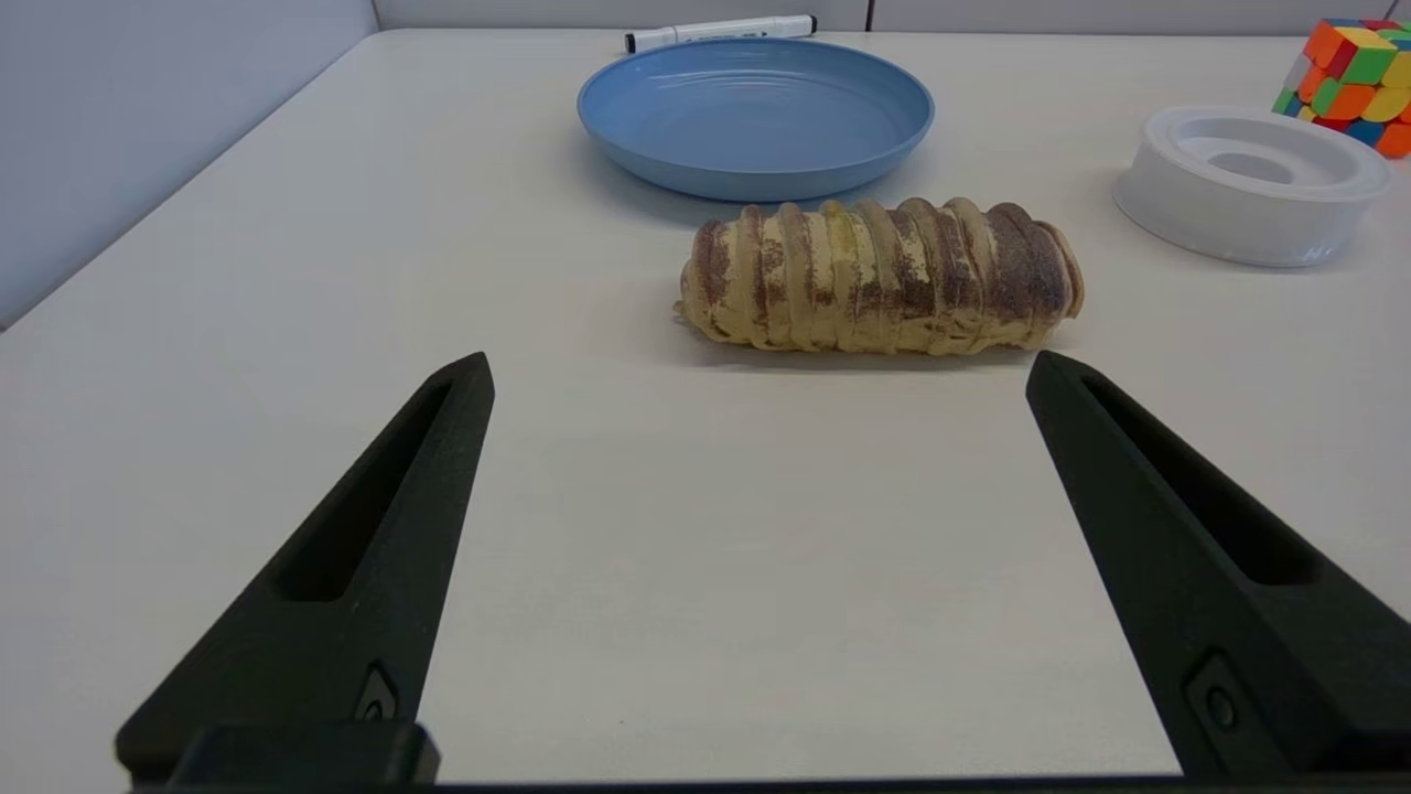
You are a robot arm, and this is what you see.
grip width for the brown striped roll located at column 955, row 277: 2 inches
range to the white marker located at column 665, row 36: 22 inches
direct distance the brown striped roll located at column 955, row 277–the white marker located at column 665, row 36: 16 inches
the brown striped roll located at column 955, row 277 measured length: 6 inches
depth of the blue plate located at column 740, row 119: 17 inches
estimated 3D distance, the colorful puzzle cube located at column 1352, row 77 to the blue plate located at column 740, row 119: 13 inches
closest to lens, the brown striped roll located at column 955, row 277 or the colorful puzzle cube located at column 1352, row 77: The brown striped roll
